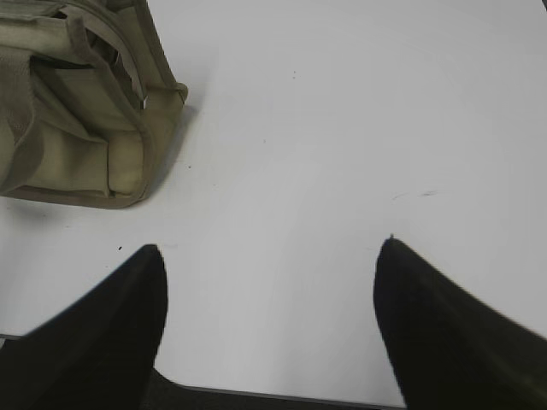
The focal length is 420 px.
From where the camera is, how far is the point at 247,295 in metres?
0.343

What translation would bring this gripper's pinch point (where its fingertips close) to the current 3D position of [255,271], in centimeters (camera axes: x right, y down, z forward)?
(-1.6, 4.4, 23.3)

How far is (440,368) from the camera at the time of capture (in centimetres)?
8.0

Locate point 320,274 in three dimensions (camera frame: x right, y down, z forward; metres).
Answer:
(0.037, 0.071, 0.350)

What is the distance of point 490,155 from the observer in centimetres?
40.8

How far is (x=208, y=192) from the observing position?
399 mm

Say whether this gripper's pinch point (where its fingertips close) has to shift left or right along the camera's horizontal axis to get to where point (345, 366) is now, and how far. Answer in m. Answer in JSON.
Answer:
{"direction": "right", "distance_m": 0.053}

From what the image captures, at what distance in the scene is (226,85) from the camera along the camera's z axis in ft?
1.544

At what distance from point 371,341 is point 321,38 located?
0.354 m

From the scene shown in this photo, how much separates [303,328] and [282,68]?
292 millimetres

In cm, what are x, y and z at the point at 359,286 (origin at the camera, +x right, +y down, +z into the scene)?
(6.9, 7.9, 34.4)

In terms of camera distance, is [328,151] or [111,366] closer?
[111,366]

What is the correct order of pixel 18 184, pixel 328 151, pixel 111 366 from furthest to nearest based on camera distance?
1. pixel 328 151
2. pixel 18 184
3. pixel 111 366

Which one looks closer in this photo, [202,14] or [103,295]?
[103,295]

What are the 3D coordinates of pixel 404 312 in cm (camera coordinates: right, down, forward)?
(3.0, 2.9, 9.8)

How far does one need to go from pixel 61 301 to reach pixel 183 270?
0.100m

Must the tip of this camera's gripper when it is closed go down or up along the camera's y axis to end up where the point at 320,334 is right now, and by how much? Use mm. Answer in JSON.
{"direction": "down", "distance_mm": 86}

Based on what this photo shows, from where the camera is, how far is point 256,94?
46.2 cm

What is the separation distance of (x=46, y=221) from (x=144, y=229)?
0.093 m

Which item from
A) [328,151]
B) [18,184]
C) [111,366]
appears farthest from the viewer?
[328,151]

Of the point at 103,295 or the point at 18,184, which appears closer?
the point at 103,295

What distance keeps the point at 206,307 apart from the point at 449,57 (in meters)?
0.383

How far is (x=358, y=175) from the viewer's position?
15.84 inches

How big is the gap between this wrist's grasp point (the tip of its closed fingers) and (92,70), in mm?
214

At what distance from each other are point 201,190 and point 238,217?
4.8cm

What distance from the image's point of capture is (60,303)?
34.5 centimetres

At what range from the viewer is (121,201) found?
15.10 inches
